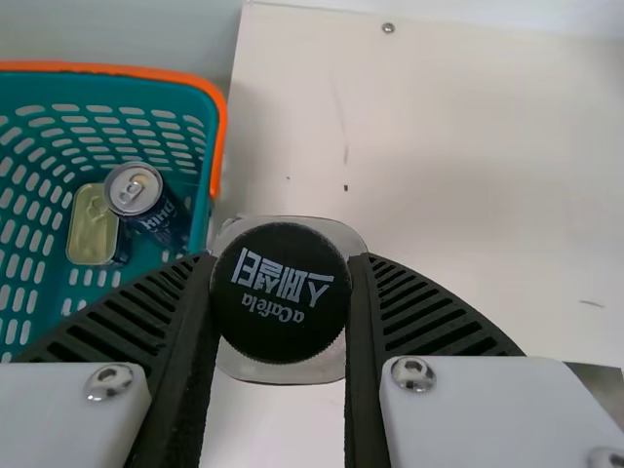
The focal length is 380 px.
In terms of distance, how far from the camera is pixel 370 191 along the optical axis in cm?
38.2

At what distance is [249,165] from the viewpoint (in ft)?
1.259

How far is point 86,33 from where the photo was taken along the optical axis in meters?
0.493

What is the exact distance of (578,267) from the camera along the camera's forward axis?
0.370 meters

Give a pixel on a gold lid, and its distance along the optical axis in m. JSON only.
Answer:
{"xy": [93, 229], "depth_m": 0.445}

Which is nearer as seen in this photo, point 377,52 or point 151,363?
point 151,363

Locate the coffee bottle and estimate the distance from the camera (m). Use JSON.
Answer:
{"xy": [281, 293], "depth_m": 0.103}

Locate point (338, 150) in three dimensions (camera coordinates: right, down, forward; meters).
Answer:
(0.028, -0.080, 0.394)

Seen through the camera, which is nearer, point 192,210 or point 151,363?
point 151,363

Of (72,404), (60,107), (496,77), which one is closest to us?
(72,404)

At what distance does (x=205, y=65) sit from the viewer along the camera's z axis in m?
0.535

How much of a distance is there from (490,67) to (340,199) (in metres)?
0.246

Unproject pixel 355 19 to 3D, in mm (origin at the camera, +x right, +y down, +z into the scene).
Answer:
(51, -246, 446)

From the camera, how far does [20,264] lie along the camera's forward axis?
1.372 ft

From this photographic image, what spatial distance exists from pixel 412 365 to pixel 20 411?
0.218ft

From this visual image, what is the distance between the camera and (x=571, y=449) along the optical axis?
5.4cm

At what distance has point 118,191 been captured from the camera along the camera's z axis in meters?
0.353

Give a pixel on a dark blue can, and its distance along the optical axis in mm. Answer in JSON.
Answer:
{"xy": [147, 200], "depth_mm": 353}

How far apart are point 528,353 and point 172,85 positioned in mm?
413

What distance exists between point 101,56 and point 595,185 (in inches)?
25.07
